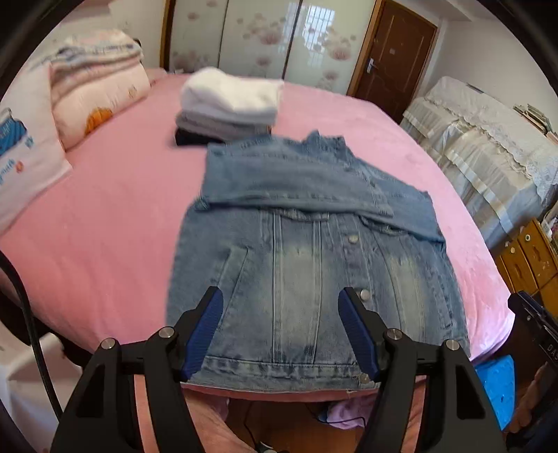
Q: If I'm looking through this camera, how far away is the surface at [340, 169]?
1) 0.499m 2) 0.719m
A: 1
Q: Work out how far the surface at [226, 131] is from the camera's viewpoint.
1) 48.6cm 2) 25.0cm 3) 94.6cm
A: 1
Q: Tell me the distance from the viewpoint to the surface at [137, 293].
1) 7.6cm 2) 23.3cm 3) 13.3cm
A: 2
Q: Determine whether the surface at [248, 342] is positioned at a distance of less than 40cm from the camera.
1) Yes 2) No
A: 1
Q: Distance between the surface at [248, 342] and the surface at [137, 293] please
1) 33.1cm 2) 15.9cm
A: 2
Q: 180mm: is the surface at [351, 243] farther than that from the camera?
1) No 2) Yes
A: 2
